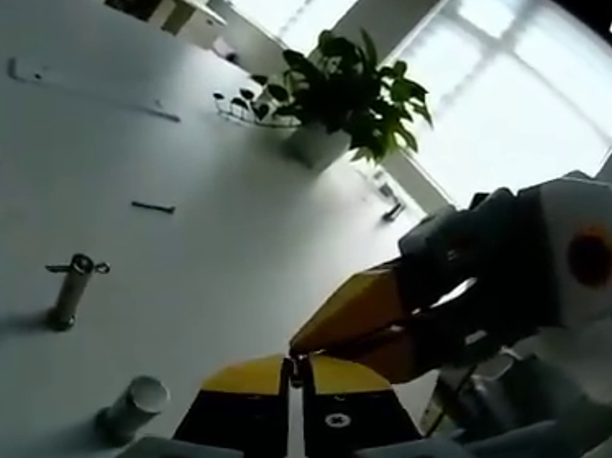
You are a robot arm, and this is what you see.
(1) quick check: point (268, 68) or point (333, 164) closer to cam?
Solution: point (333, 164)
(2) Is point (478, 158) in excess of 1000 mm from the lens? True or false?
Solution: True.
(3) does the camera sit more than 200 mm from point (28, 94)
True or false?
Solution: True.
